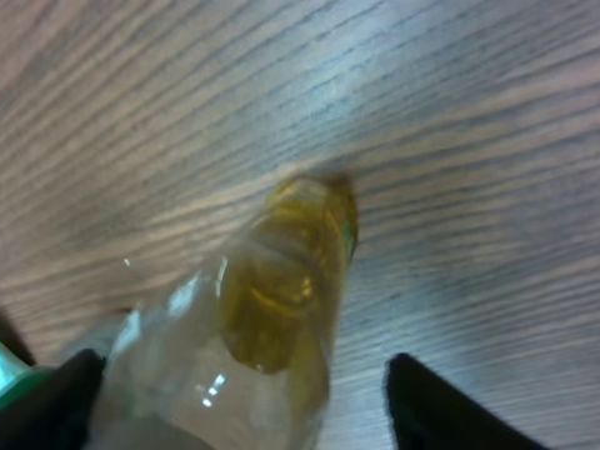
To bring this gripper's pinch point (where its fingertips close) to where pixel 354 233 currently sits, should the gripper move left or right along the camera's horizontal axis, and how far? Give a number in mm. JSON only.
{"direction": "right", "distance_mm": 35}

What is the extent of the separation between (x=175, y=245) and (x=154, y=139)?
0.055 metres

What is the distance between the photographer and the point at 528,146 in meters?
0.168

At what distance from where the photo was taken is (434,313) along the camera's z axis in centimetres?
19.2

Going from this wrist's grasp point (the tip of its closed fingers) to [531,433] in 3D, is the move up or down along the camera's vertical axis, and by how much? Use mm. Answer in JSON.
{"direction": "down", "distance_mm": 62}

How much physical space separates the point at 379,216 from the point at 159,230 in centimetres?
11.1

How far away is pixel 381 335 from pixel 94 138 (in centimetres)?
17.6

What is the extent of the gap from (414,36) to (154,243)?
0.155 m

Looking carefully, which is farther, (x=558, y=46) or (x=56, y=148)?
(x=56, y=148)

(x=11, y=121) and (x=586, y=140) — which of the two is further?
(x=11, y=121)

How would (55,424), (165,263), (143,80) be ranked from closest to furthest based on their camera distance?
(55,424) < (143,80) < (165,263)

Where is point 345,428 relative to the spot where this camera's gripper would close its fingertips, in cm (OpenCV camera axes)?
(3.4, 7.3, 12.3)

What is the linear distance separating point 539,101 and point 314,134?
86 millimetres

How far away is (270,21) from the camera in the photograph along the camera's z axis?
0.171 metres

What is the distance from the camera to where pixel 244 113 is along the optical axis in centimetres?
18.3

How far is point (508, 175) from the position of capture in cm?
17.2

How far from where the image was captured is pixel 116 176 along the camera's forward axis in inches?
8.00

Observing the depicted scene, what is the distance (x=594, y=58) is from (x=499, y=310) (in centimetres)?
10.4

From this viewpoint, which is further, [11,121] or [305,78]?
[11,121]

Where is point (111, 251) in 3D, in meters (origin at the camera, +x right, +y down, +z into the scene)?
(-0.105, 0.015, 0.216)

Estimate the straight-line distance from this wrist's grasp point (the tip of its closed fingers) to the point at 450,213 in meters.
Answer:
0.119

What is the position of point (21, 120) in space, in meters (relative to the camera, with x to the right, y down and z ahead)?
(-0.152, -0.057, 0.205)

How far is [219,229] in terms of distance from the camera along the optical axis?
0.658ft

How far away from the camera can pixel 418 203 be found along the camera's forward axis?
18.1cm

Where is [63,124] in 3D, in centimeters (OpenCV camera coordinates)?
(-12.5, -5.3, 20.1)

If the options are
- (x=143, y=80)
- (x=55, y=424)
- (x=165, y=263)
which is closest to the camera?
(x=55, y=424)

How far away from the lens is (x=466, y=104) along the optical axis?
167 mm
